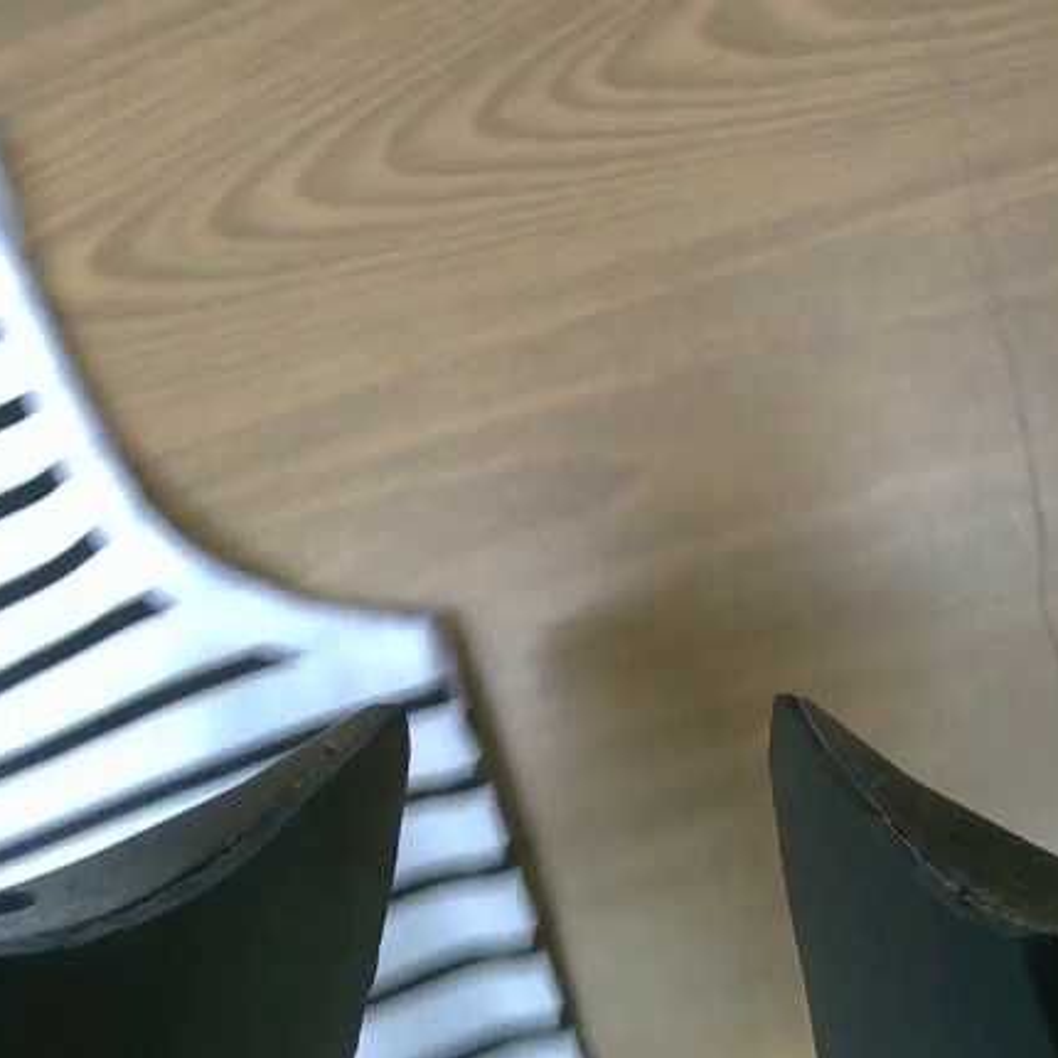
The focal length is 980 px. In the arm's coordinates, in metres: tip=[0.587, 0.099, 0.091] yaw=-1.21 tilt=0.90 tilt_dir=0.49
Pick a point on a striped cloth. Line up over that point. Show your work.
Striped cloth: pixel (55, 677)
Spot straight below the gripper: (635, 696)
Gap right in the image ≈ -0.131 m
Gap up in the image ≈ 0.004 m
Image right, in the arm's axes = (cos(yaw), sin(yaw)) = (cos(-1.21), sin(-1.21)) = (0.353, -0.936)
Image up, in the arm's axes = (-sin(yaw), cos(yaw)) = (0.936, 0.353)
Move = gap right · image right + gap up · image up = -0.131 · (0.353, -0.936) + 0.004 · (0.936, 0.353) = (-0.042, 0.124) m
Goal = tip + move = (0.587, 0.099) + (-0.042, 0.124) = (0.545, 0.223) m
Length of the move = √((-0.042)² + 0.124²) = 0.131 m
Already lined up (within 0.02 m)? 0.131 ≥ 0.02, so no
